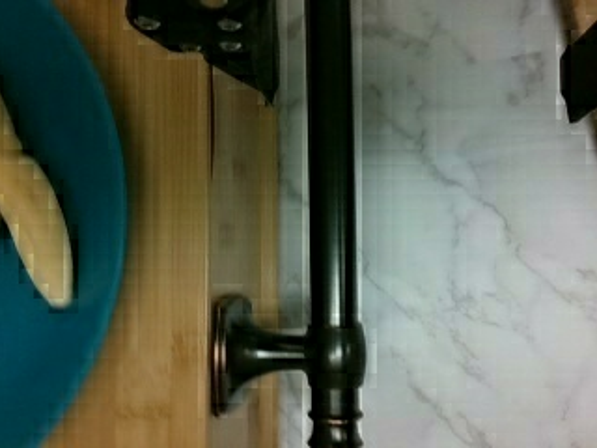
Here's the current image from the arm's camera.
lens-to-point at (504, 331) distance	32.6 centimetres
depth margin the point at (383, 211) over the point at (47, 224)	13.1 centimetres
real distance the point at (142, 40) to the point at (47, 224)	8.1 centimetres
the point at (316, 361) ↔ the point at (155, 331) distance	7.1 centimetres
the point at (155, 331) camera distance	22.5 centimetres
